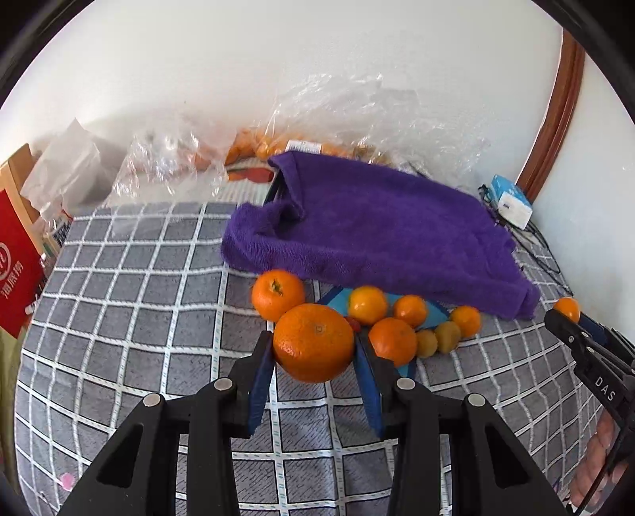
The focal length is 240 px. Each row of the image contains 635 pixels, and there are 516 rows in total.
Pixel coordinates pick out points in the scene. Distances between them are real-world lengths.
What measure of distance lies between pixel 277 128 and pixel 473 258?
1.192 feet

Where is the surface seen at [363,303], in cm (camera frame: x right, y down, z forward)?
(3.9, 2.2, 19.1)

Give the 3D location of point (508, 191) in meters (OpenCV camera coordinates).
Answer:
(0.426, -0.182, 0.382)

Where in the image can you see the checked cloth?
[130, 302]

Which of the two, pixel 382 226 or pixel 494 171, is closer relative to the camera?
pixel 382 226

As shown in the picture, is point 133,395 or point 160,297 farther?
point 160,297

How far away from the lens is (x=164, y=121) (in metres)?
0.27

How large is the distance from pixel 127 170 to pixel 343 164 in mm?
312

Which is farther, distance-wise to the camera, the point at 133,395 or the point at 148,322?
the point at 148,322

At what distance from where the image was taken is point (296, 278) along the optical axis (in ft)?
0.63

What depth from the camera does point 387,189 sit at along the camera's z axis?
34.7cm

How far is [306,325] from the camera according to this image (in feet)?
0.35

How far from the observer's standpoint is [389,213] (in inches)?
12.29

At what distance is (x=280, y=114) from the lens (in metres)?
0.35

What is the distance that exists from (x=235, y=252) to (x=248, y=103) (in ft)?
1.13

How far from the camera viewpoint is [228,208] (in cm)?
26.7

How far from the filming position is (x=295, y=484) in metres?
0.12

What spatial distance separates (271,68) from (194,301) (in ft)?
1.37
